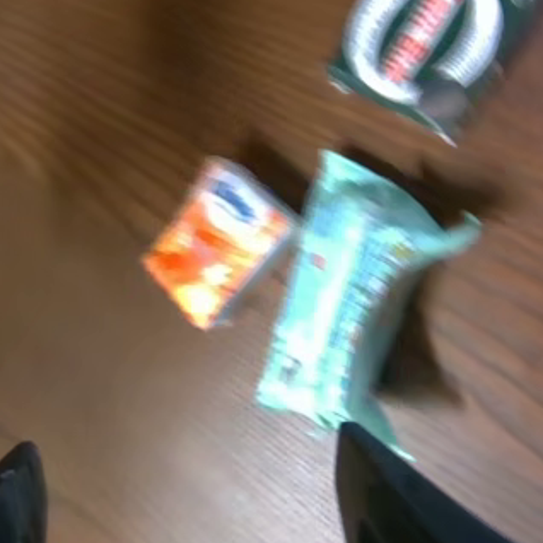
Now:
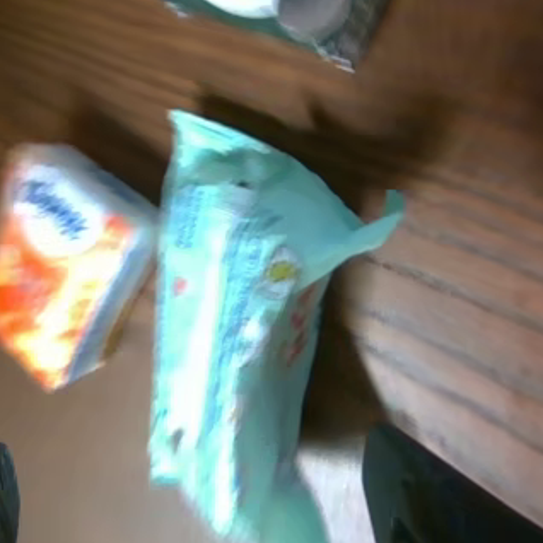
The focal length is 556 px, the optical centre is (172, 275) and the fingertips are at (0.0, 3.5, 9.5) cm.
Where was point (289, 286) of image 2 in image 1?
[405, 263]
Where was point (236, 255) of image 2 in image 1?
[370, 242]
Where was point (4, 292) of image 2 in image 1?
[174, 255]
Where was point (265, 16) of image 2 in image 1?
[408, 103]
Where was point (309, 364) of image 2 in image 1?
[393, 334]
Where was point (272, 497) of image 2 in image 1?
[361, 407]
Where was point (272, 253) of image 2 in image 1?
[394, 244]
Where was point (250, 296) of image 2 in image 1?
[375, 268]
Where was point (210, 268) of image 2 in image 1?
[346, 252]
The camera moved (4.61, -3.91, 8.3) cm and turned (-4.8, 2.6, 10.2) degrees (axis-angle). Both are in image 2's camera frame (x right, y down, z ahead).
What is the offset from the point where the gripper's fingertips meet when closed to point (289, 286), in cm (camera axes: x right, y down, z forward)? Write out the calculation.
Match in image 1: (405, 263)
Lens distortion: small
With the camera's turn undone = (405, 263) rotated by (4.8, -2.6, -10.2) degrees = (368, 178)
Shift in y = 178 − 286 = -108 px
Pixels from centre = 178 − 275 = -97 px
Depth = (focal length × move down − pixels from centre × move ahead) ÷ shift = (556 × (-3.91) − (-97) × 8.3) ÷ (-108) = (-2173.96 − (-805.1)) ÷ (-108) = -1368.86 ÷ (-108) = 12.7 cm
Right of the camera = (x − centre x) × depth ÷ focal length = (289 − 172) × 12.7 ÷ 556 = 2.7 cm
Down from the camera = (y − centre y) × depth ÷ focal length = (286 − 275) × 12.7 ÷ 556 = 0.3 cm
Offset = (right, down, depth) − fingertips = (2.7, 0.3, 12.7) − (0.0, 3.5, 9.5) = (2.7, -3.2, 3.2) cm
Between the fingers? no
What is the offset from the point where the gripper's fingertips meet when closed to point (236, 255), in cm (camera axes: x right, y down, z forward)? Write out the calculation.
Match in image 1: (370, 242)
Lens distortion: small
With the camera's turn undone = (370, 242) rotated by (4.8, -2.6, -10.2) degrees = (331, 164)
Shift in x = 331 − 236 = 95 px
Pixels from centre = 331 − 172 = 159 px
Depth = (focal length × move right − pixels from centre × move ahead) ÷ shift = (556 × 4.61 − 159 × 8.3) ÷ 95 = (2563.16 − 1319.7) ÷ 95 = 1243.46 ÷ 95 = 13.1 cm
Right of the camera = (x − centre x) × depth ÷ focal length = (236 − 172) × 13.1 ÷ 556 = 1.5 cm
Down from the camera = (y − centre y) × depth ÷ focal length = (255 − 275) × 13.1 ÷ 556 = -0.5 cm
Offset = (right, down, depth) − fingertips = (1.5, -0.5, 13.1) − (0.0, 3.5, 9.5) = (1.5, -4.0, 3.6) cm
Between the fingers? no
